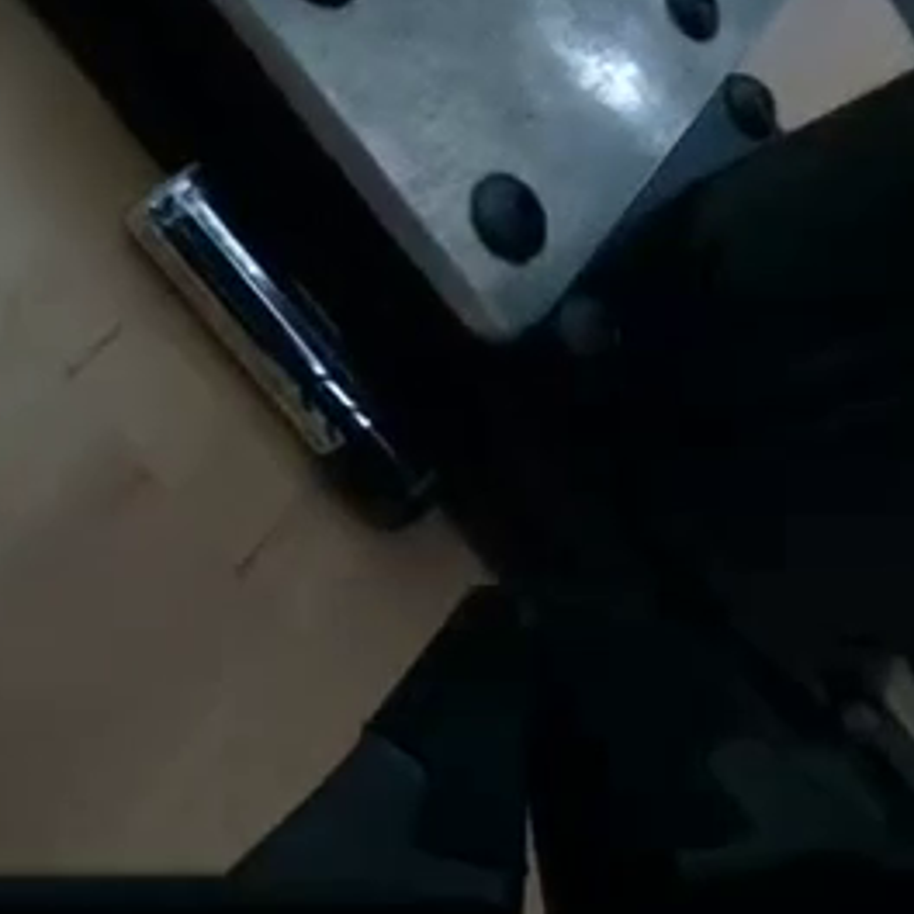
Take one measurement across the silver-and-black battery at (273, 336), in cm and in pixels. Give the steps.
Real size ≈ 4.1 cm
Edge pixels: (157, 192), (417, 516)
Size in the image = √((417 - 157)² + (516 - 192)²) = 415 px
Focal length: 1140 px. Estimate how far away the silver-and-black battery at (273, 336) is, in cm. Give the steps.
Depth = focal length · real size / size in the image = 1140 · 4.1 / 415 = 11.3 cm
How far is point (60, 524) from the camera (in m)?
0.098
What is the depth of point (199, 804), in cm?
10.0
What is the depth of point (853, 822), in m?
0.061
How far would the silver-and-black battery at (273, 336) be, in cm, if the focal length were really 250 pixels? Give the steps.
Depth = focal length · real size / size in the image = 250 · 4.1 / 415 = 2.5 cm
